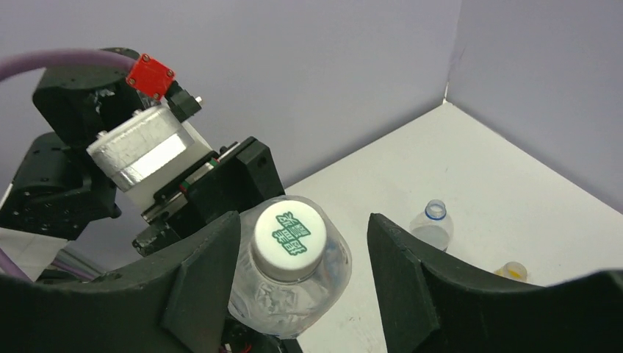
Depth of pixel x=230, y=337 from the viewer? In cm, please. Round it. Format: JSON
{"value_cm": 56}
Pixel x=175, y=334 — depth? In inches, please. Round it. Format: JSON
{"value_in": 3}
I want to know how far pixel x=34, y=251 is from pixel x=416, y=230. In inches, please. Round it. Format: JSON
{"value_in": 19}
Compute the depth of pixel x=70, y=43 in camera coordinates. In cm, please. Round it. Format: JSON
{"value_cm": 44}
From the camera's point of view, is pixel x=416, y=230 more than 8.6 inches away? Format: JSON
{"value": true}
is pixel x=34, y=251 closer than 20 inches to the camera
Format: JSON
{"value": true}
